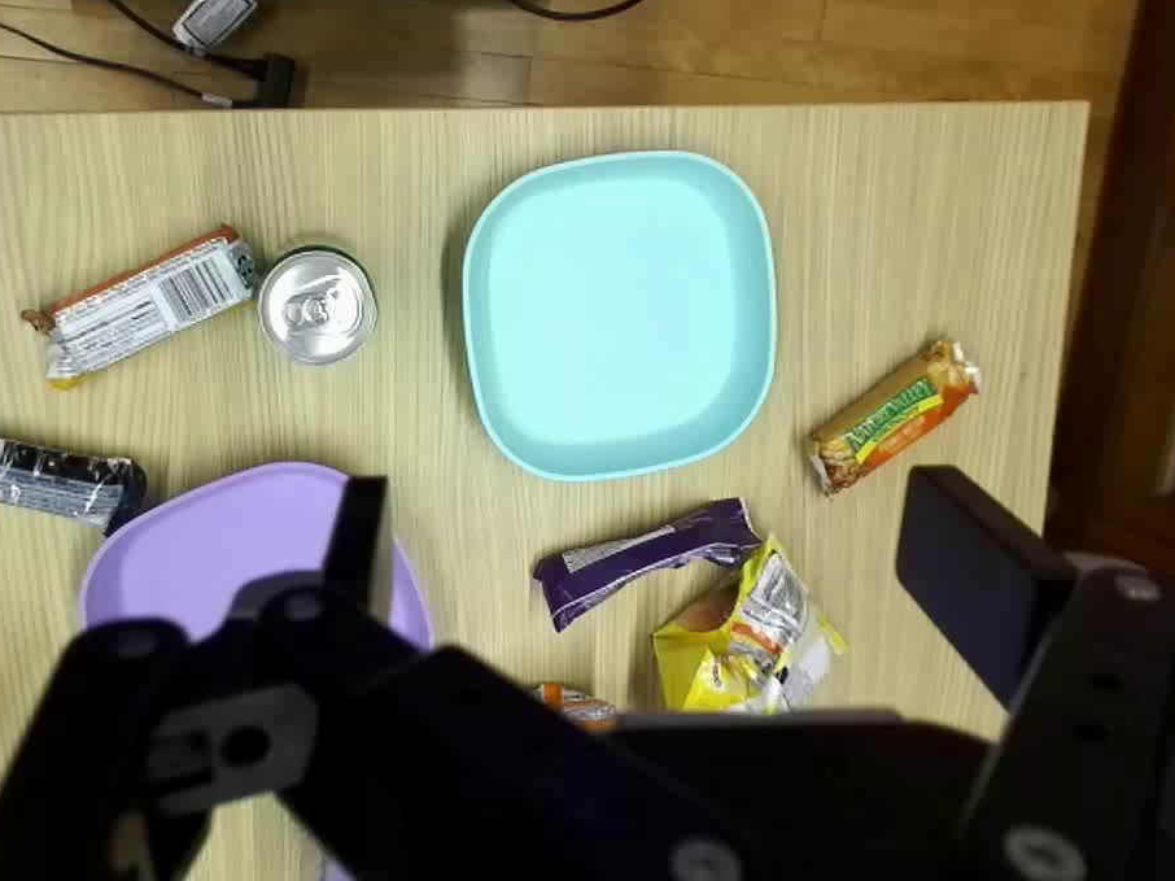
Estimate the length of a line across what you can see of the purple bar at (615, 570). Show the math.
Physical size ~ 14.1 cm
Endpoints: (543, 597), (750, 522)
Apparent size = sqrt((750 - 543)**2 + (597 - 522)**2) = 220 px
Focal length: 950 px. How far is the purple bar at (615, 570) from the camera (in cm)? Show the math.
Depth = focal length * physical size / apparent size = 950 * 14.1 / 220 = 60.9 cm
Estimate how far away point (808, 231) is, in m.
0.585
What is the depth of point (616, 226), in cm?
56.2
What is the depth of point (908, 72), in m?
1.345
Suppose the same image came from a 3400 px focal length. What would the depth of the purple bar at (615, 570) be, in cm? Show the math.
Depth = focal length * physical size / apparent size = 3400 * 14.1 / 220 = 217.9 cm
